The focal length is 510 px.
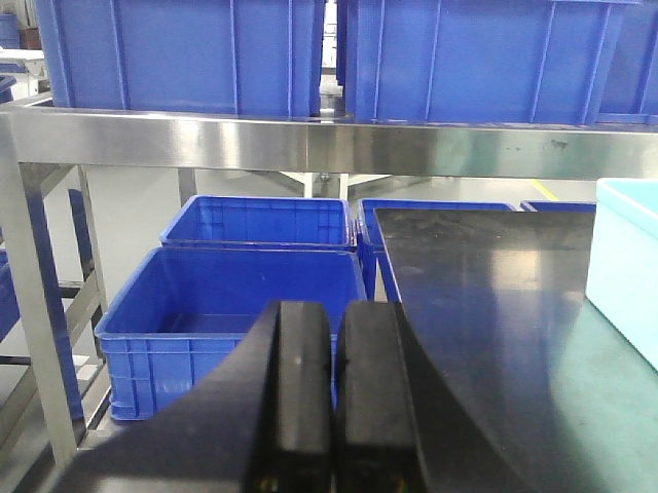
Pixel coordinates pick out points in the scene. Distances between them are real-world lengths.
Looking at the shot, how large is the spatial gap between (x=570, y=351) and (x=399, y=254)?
7.43 inches

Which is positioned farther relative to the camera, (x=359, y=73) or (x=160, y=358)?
(x=160, y=358)

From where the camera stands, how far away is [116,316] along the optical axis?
831 mm

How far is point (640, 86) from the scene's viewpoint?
704 mm

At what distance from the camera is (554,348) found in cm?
37.4

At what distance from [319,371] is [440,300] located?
1.171ft

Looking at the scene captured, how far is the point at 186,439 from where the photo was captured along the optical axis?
6.6 cm

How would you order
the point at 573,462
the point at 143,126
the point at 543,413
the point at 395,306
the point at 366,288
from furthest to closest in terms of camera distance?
the point at 366,288 → the point at 143,126 → the point at 543,413 → the point at 573,462 → the point at 395,306

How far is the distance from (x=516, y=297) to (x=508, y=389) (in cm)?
12.8

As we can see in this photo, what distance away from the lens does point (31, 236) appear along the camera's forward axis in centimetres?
64.3

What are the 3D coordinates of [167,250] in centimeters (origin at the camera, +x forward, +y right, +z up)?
(104.1, -30.8, -5.3)

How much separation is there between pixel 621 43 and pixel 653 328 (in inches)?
18.98

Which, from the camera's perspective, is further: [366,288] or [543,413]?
[366,288]

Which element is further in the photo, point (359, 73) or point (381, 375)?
point (359, 73)

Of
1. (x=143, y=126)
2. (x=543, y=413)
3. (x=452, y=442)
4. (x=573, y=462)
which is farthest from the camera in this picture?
(x=143, y=126)

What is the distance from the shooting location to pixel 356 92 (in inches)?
25.33

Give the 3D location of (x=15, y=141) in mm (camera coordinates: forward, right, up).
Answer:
(597, -352, 97)

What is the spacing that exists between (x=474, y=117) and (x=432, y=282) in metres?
0.289

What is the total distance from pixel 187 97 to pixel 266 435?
601mm

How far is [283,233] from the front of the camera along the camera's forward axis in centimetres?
132.1

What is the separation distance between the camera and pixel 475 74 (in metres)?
0.639

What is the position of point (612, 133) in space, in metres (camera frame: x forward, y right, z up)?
(0.598, 0.345, 0.107)

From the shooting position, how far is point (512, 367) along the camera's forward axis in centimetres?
35.3
